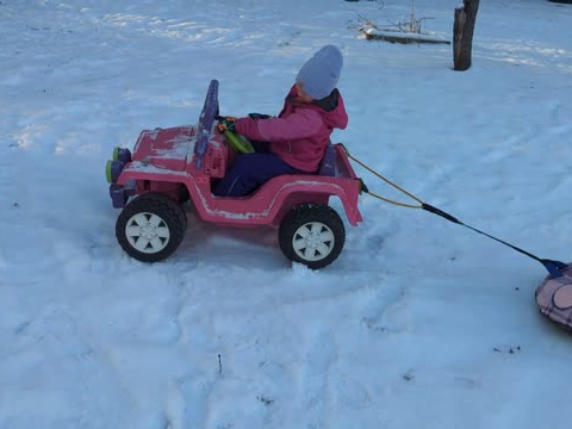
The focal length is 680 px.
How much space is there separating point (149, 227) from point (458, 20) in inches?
218

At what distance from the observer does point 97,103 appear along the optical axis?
6096 millimetres

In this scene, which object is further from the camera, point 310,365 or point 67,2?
point 67,2

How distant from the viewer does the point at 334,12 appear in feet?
38.2

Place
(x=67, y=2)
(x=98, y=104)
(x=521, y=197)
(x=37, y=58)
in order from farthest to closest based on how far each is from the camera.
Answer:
(x=67, y=2), (x=37, y=58), (x=98, y=104), (x=521, y=197)

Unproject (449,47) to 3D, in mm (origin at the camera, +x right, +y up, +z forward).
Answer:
(2236, 2286, 9252)

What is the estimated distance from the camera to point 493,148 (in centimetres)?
552

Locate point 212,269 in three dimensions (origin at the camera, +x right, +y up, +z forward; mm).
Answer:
(-379, -287, 3557)

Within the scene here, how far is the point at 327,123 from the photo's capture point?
3.66 meters

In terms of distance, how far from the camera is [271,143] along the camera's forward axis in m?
3.83

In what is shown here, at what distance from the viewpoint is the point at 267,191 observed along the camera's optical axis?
11.7 feet

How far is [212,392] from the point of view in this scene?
2712 millimetres

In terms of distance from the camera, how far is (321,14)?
448 inches

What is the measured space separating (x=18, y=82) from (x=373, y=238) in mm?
4195

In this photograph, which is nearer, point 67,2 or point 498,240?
point 498,240

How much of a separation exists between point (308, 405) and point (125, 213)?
56.5 inches

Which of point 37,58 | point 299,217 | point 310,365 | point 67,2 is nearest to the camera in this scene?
point 310,365

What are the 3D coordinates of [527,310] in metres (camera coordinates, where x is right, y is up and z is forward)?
(1.22, -0.48, 3.40)

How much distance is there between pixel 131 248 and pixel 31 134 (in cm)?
217

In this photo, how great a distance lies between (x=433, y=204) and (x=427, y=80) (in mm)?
3234

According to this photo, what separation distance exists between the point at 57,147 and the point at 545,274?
3467mm

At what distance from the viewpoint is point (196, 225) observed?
399 cm

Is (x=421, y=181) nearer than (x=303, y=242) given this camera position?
No
